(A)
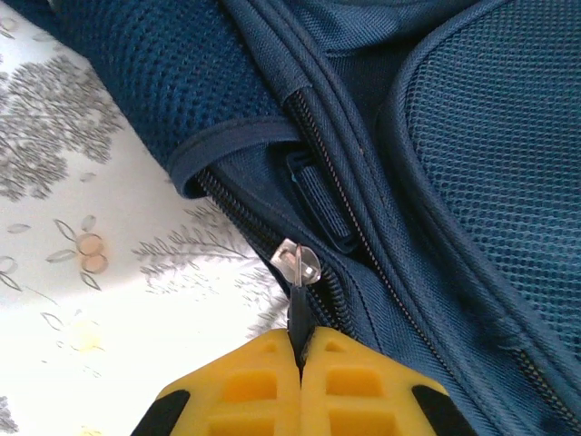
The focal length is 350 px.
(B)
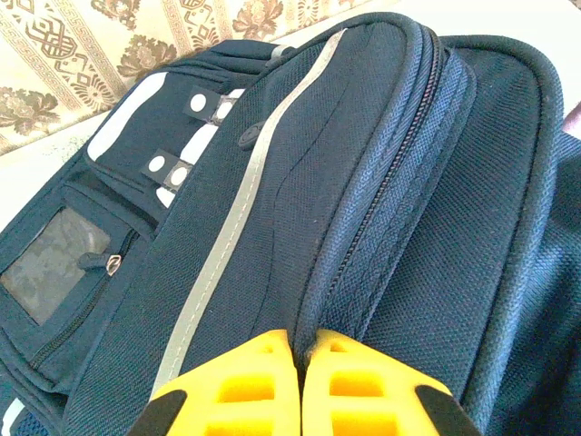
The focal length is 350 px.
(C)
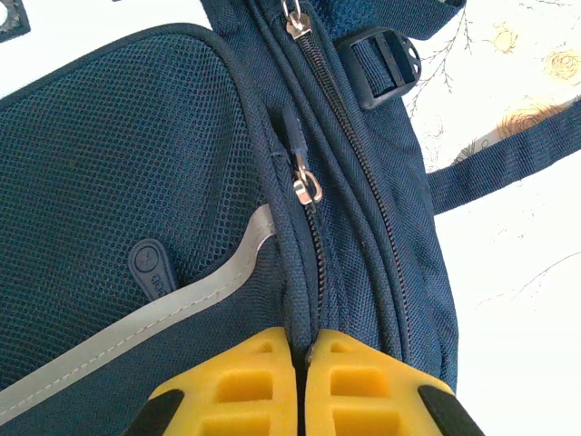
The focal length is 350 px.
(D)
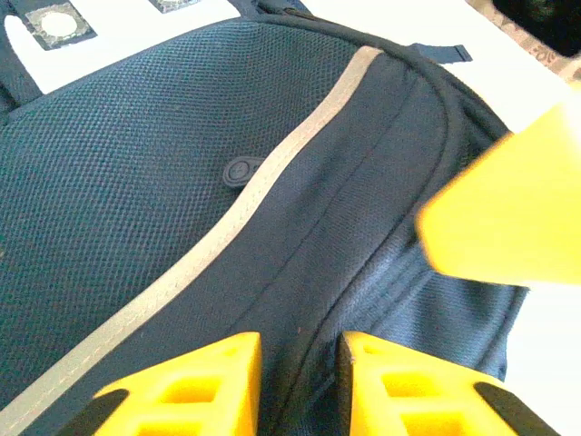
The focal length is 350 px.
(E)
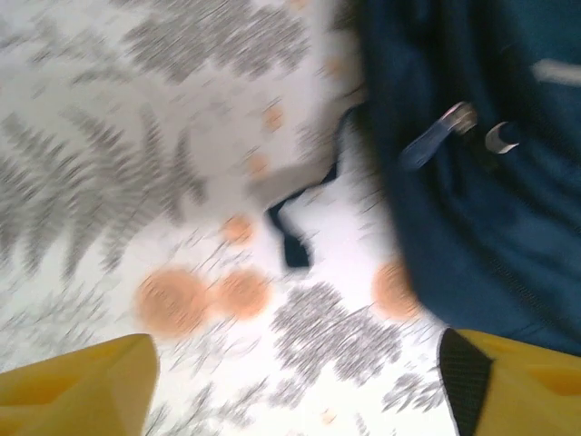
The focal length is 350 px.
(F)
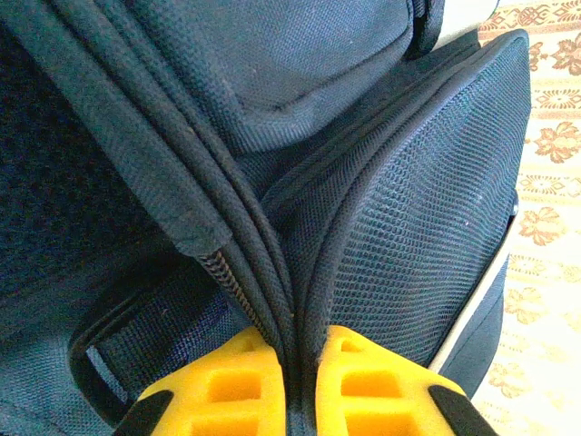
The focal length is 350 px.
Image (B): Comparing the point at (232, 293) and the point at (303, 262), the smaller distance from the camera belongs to the point at (303, 262).
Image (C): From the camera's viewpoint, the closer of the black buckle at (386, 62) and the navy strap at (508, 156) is the black buckle.
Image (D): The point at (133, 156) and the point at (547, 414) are 32.9 cm apart.
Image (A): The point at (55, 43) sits 15.2 cm from the camera.
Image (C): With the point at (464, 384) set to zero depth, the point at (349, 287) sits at -8.3 cm.
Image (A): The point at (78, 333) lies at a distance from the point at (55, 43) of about 12.4 cm.
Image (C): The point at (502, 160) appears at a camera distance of 19.9 cm.
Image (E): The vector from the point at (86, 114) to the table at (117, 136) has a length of 2.2 cm.
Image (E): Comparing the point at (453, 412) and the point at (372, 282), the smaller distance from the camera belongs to the point at (453, 412).
